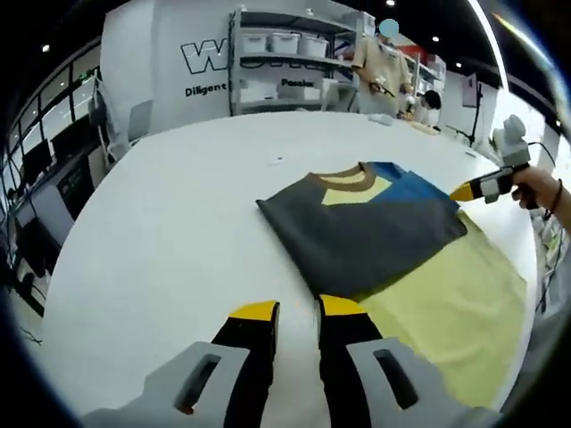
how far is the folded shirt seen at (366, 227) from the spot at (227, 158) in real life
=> 0.31 metres
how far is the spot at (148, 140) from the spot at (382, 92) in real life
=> 1.51 metres
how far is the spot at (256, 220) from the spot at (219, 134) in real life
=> 0.45 metres
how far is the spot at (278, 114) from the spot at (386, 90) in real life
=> 0.93 metres
